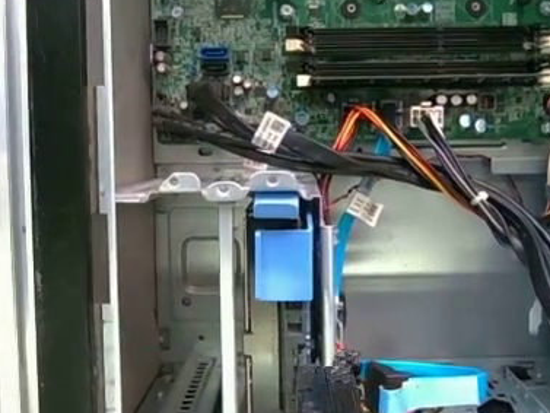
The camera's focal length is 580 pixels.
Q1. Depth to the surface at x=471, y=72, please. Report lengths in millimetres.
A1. Roughly 332 millimetres.

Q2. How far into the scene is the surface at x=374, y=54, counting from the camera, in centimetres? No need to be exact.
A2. Roughly 33 centimetres.

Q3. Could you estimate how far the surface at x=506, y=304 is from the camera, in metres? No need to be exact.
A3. Roughly 0.37 metres.

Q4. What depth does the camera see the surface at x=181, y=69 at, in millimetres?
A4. Roughly 344 millimetres.

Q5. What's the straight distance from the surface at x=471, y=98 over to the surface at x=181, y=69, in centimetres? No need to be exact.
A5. Roughly 17 centimetres.

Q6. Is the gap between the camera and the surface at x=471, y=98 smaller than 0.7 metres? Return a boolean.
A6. True

